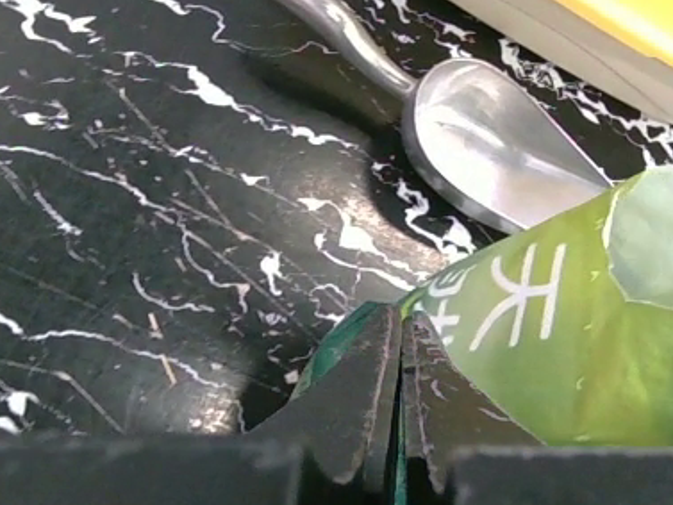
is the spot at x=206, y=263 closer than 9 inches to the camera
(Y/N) N
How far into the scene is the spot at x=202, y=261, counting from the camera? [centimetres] Somewhere near 34.6 centimetres.
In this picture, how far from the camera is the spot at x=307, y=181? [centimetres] I'd say 37.4 centimetres.
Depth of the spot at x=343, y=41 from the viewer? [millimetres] Roughly 357 millimetres from the viewpoint.
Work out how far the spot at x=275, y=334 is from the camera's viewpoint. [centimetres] The camera is 34.7 centimetres from the spot at x=275, y=334.
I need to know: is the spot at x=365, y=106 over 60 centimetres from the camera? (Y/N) N
